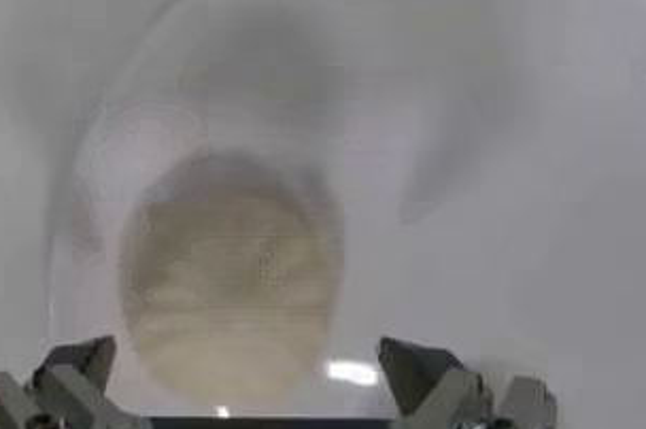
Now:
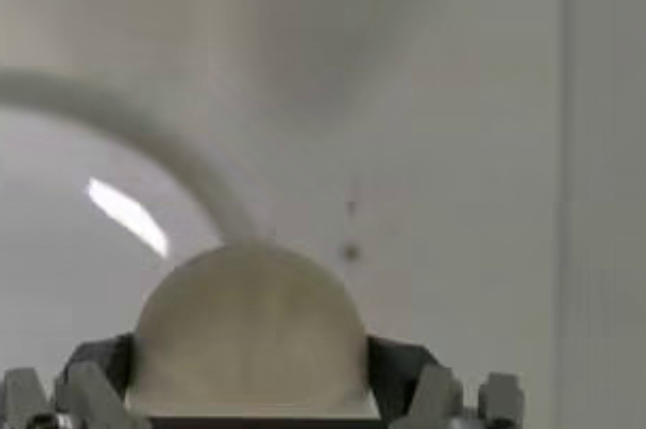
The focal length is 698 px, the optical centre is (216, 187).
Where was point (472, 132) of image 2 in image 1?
out of view
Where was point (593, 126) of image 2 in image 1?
out of view
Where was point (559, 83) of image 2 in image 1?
out of view
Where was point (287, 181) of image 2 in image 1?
out of view
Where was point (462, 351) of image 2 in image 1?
out of view
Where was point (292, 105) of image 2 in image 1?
out of view
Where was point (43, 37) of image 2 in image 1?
out of view
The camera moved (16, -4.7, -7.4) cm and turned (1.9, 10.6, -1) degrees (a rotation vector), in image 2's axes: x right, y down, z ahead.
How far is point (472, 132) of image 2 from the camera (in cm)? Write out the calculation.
In image 1: out of view, so can't triangulate
Estimated depth ≈ 43.2 cm
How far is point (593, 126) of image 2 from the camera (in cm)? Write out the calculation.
In image 1: out of view, so can't triangulate
Estimated depth ≈ 44.2 cm
